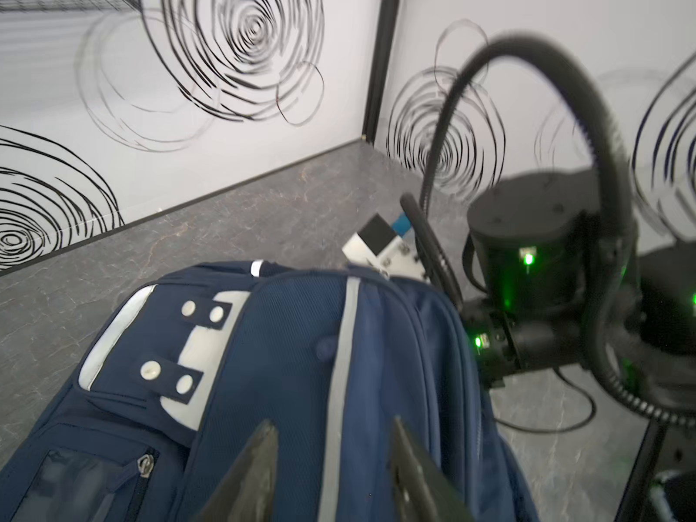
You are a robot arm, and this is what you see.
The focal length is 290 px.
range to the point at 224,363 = 21 cm.
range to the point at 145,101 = 46 cm.
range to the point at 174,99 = 48 cm.
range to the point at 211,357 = 26 cm.
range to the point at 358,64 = 69 cm.
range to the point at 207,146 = 56 cm.
